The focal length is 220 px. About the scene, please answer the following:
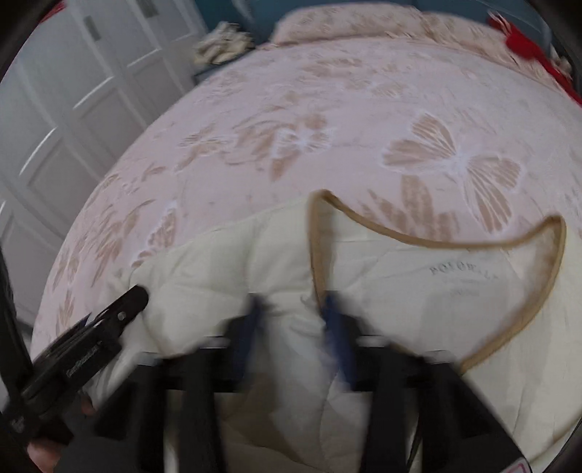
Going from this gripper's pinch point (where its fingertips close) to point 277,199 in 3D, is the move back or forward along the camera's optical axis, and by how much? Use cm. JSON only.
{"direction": "forward", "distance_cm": 4.2}

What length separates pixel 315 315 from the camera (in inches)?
4.50

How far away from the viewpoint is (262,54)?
61.8 centimetres

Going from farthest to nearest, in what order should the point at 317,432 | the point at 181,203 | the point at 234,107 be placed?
the point at 234,107 → the point at 181,203 → the point at 317,432

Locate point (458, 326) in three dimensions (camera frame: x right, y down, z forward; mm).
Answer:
(88, 44, 90)

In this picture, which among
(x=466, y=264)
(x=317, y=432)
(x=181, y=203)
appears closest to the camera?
(x=317, y=432)

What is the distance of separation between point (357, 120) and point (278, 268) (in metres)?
0.179

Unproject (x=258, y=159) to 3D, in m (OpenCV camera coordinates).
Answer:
(-0.033, -0.083, 0.208)

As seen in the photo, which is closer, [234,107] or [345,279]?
[345,279]

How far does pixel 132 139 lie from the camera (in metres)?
0.873

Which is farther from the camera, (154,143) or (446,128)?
(154,143)

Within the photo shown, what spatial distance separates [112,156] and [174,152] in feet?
3.028

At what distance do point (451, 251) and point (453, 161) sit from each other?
0.089 metres

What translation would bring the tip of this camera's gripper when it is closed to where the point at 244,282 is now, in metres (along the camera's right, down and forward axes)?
(-0.031, -0.013, 0.009)

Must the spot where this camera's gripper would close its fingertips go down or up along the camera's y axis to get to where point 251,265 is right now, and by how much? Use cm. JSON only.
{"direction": "up", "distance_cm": 2.3}

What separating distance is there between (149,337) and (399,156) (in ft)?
0.801

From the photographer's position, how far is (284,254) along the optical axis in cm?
13.4

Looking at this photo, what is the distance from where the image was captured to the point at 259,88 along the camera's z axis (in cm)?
34.8

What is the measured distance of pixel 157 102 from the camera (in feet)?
3.105

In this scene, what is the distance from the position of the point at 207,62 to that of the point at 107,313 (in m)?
1.573

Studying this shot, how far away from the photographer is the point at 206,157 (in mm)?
243

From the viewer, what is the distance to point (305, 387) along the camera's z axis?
0.095m

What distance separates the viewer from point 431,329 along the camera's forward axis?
0.095 meters

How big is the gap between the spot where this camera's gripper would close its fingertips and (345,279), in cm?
3.4

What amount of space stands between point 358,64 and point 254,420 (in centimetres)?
51.7

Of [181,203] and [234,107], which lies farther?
[234,107]

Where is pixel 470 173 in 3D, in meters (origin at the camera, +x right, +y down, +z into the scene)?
(0.145, -0.058, 0.134)
